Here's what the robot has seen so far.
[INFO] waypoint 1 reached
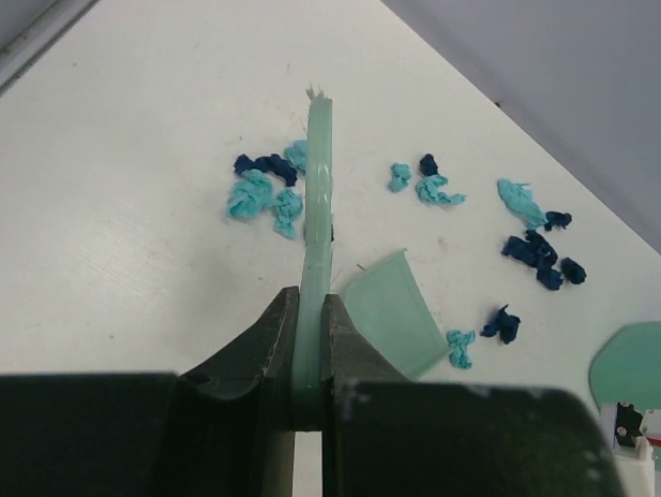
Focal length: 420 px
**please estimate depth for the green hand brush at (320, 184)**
Approx. 16.2 centimeters.

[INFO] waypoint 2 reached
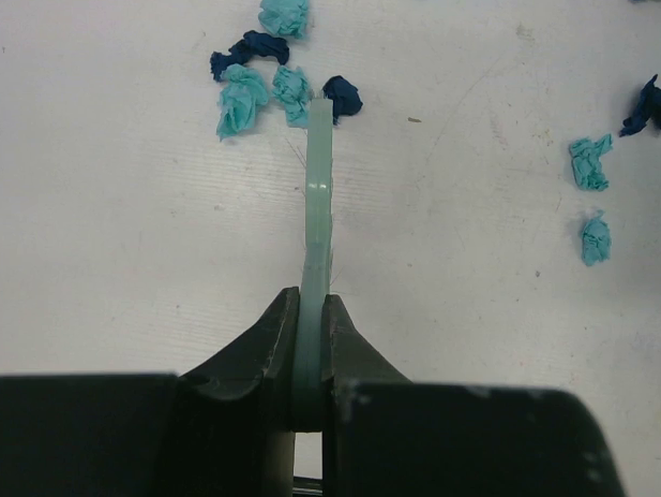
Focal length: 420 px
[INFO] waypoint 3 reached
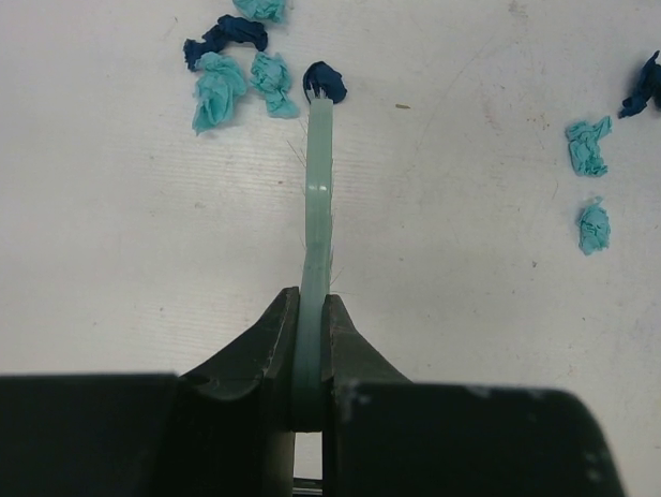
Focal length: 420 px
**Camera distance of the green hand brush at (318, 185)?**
Approx. 17.1 centimeters.

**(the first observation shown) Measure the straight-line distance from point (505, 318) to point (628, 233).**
Approx. 35.9 centimeters.

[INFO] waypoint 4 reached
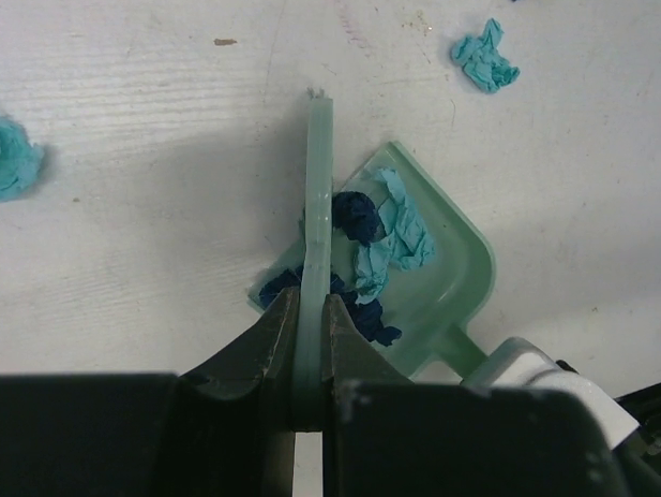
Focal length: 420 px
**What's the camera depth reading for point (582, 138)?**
Approx. 33.0 centimeters.

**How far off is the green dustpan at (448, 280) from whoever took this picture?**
Approx. 31.8 centimeters.

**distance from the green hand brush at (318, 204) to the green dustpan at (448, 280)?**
Approx. 18.7 centimeters.

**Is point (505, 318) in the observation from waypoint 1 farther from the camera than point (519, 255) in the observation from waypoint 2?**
Yes.

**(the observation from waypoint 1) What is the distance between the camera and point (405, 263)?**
Approx. 53.2 centimeters.

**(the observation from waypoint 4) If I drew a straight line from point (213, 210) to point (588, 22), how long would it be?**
Approx. 29.9 centimeters.

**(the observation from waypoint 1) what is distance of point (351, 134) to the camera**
Approx. 53.4 centimeters.

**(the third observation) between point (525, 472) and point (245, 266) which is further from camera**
Point (245, 266).

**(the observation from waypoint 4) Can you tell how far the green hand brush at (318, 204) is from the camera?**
Approx. 16.1 centimeters.

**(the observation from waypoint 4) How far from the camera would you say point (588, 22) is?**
Approx. 30.6 centimeters.

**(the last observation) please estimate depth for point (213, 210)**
Approx. 26.1 centimeters.

